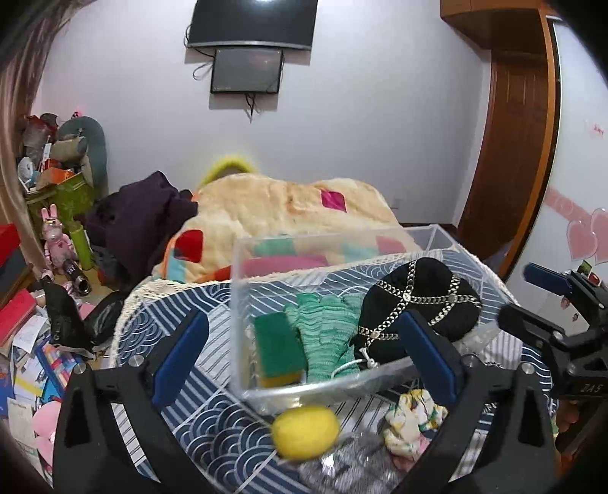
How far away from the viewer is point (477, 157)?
1.70 metres

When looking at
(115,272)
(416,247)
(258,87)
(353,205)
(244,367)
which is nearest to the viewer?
(244,367)

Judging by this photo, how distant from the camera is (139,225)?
0.47 m

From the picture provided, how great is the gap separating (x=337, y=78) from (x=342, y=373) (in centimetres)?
157.8

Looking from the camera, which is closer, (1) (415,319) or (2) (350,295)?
(1) (415,319)

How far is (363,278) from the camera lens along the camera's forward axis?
0.984 feet

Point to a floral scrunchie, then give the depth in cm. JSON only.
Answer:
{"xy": [412, 424], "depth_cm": 12.0}

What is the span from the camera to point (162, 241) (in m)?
0.53

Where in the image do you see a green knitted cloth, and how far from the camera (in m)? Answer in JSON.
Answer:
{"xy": [327, 331], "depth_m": 0.195}

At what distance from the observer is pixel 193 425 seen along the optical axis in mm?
137

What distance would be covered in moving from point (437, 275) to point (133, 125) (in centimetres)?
165.1

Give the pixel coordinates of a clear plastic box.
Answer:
[437,238]

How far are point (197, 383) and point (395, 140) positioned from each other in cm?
181.5

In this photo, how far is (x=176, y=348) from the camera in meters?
0.07

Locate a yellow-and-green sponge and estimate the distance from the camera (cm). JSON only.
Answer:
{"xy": [277, 348], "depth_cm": 18.0}

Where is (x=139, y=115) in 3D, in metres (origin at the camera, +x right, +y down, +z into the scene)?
(-1.022, -0.806, 1.006)

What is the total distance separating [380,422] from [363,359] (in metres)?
0.06

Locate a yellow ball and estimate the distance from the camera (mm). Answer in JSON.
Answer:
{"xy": [306, 428], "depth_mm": 118}

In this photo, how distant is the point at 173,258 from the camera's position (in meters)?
0.50

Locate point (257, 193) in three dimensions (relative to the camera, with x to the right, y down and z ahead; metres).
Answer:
(-0.143, -0.162, 0.696)

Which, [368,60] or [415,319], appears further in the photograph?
[368,60]

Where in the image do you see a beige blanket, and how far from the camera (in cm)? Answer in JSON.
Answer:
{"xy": [289, 205], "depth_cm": 68.7}

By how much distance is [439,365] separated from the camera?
67 millimetres
